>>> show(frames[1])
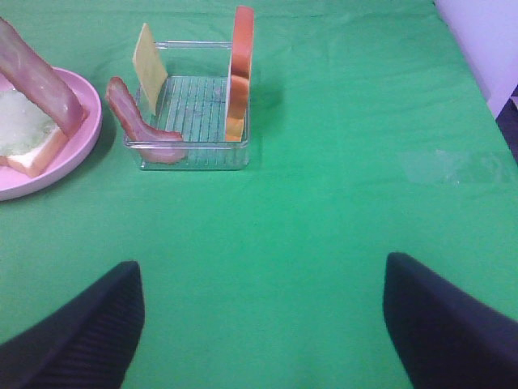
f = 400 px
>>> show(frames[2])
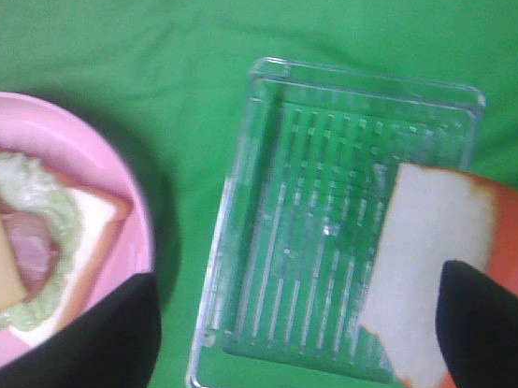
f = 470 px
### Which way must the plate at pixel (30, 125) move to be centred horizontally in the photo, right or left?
right

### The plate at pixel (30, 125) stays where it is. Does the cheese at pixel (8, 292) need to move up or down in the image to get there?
up

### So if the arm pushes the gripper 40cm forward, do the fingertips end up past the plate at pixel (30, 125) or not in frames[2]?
yep

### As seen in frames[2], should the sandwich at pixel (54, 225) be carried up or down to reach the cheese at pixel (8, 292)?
down

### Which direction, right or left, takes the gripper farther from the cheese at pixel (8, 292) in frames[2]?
right

